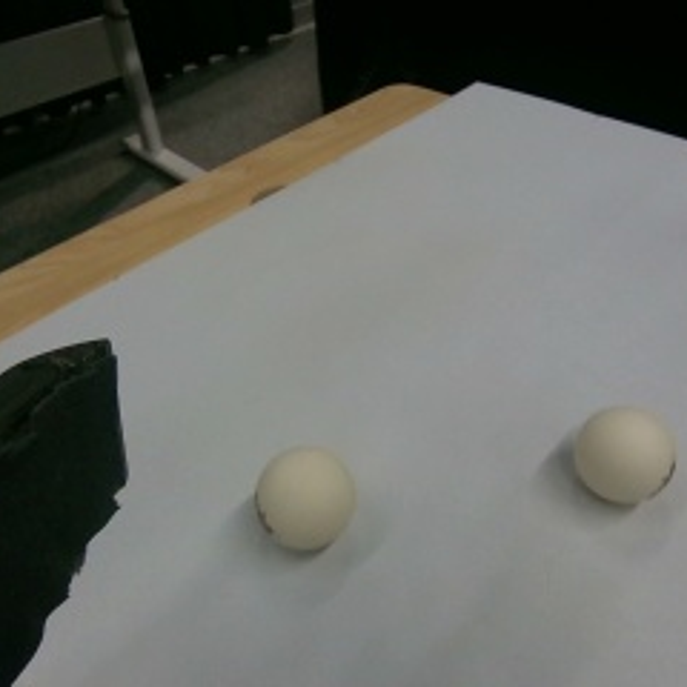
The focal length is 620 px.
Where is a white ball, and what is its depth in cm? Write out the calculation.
Location: (304, 488)
Opposite edges: (304, 447), (304, 551)
Apparent span = 551 - 447 = 104 px
Actual span ~ 3.8 cm
Depth = focal length * actual span / apparent span = 620 * 3.8 / 104 = 22.7 cm
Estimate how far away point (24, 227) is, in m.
1.564
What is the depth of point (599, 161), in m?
0.480
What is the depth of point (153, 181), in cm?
170.3
